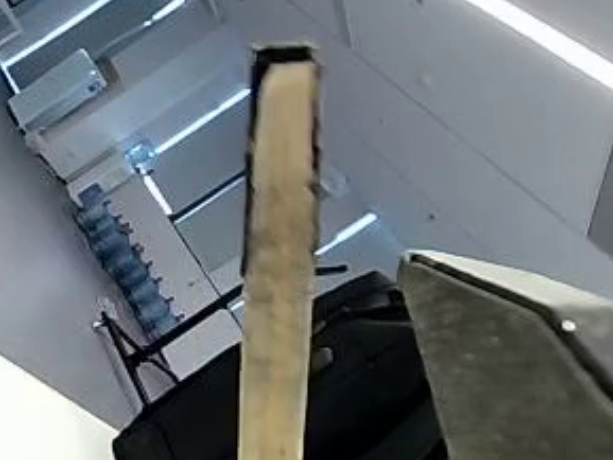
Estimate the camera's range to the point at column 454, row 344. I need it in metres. 0.09
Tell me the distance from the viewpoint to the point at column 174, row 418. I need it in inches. 30
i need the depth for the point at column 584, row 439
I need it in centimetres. 7
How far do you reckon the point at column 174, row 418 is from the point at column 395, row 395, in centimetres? 25
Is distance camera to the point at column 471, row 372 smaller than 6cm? no
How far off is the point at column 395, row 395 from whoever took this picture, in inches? 29
